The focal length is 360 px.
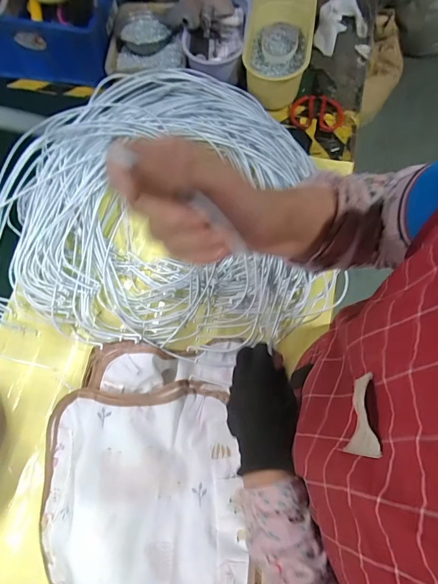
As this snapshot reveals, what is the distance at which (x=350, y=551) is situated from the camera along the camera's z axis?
238 mm

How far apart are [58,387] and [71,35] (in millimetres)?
752

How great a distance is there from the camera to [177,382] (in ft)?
1.930

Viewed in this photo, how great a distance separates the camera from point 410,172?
37.0 cm

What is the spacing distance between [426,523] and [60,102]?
1.104m

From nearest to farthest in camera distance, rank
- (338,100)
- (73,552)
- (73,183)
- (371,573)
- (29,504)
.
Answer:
1. (371,573)
2. (73,552)
3. (29,504)
4. (73,183)
5. (338,100)

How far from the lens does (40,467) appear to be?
1.914 feet

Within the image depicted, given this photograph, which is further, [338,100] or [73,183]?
[338,100]

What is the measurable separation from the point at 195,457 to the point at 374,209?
0.439 meters

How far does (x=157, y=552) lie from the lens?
46.9 centimetres

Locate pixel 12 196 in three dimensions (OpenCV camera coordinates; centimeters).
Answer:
(-41.4, -18.2, 74.7)

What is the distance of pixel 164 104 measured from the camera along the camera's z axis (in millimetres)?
772

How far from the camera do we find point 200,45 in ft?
2.967

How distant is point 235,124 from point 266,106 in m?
0.176

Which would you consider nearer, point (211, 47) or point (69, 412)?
point (69, 412)

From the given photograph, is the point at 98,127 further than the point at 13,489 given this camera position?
Yes

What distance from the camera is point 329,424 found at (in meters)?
0.311

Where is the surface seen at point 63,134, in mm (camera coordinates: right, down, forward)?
(-313, -307, 769)

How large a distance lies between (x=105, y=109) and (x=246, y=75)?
12.28 inches

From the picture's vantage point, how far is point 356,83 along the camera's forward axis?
90.2 cm

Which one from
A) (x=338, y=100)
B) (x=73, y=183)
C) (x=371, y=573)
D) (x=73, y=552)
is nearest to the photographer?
(x=371, y=573)

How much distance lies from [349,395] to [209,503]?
331 mm

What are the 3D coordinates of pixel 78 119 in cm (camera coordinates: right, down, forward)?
(-28.0, -33.4, 76.4)
